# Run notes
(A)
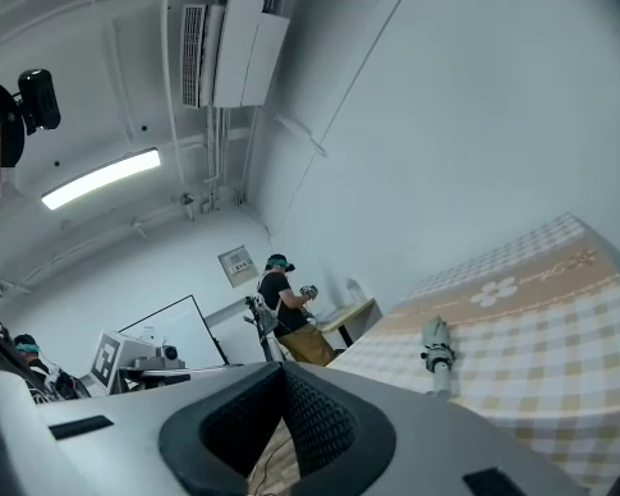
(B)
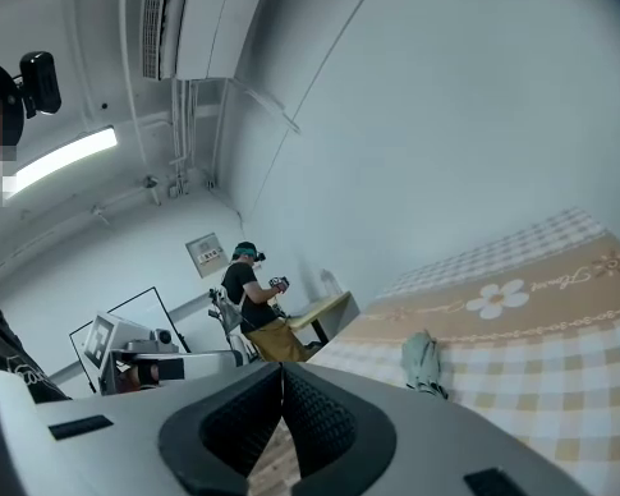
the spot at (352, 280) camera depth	5.4 ft
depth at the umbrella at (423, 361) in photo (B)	1.1 ft
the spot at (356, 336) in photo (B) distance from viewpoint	2.3 ft
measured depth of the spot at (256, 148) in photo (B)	6.2 ft
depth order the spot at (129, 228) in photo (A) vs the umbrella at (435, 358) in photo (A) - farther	The spot at (129, 228) in photo (A)
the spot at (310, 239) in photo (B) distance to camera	6.1 ft
